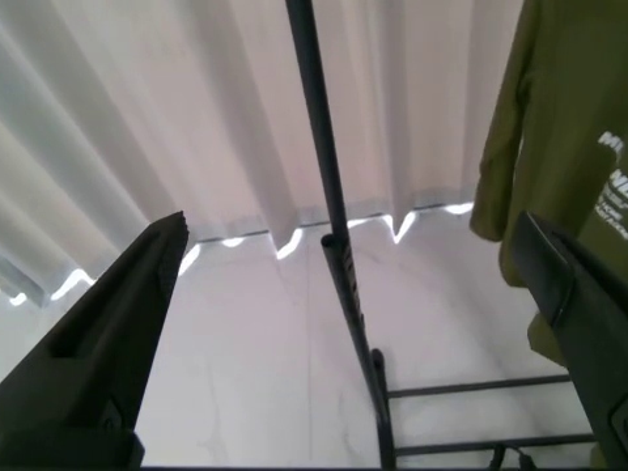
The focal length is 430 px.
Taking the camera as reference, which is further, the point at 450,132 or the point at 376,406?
the point at 450,132

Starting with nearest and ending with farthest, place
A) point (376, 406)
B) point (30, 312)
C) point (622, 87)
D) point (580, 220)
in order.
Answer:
point (622, 87), point (580, 220), point (376, 406), point (30, 312)

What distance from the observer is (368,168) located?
138.1 cm

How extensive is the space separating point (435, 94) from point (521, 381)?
804 millimetres

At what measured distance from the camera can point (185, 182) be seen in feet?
4.603

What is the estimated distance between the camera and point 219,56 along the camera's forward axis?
105.8cm

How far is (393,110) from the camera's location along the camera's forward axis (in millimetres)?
1194

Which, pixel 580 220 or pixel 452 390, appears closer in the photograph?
pixel 580 220

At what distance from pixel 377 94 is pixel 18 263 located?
1.365 meters

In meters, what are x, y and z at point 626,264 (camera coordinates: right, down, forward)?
(0.352, 0.033, 0.468)

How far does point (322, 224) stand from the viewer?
1.574m

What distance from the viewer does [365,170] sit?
54.75 inches

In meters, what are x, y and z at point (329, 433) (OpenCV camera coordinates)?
(0.040, 0.524, 1.104)

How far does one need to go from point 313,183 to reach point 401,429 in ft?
2.627

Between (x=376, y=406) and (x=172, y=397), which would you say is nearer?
(x=376, y=406)

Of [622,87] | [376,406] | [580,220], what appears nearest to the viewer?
[622,87]

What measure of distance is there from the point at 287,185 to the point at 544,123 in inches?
38.41

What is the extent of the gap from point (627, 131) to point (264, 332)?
3.641ft

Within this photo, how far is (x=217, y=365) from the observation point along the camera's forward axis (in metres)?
1.304

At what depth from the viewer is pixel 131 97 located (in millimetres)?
1154

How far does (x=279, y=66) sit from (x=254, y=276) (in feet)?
2.323

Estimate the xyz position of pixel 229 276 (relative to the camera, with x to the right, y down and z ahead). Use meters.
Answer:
(-0.300, 0.148, 1.505)

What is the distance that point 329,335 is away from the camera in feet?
4.241
